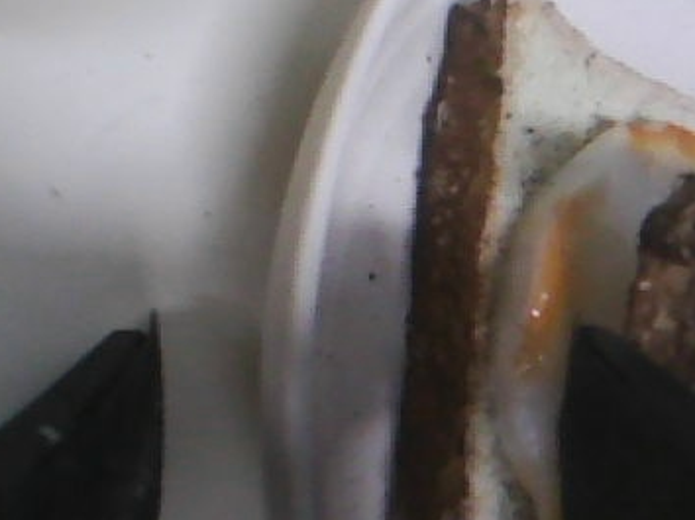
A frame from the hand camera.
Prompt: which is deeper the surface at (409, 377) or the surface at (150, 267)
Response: surface at (409, 377)

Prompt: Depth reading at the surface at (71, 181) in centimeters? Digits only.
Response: 12.9

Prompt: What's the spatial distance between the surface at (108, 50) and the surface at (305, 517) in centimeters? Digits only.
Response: 6.7

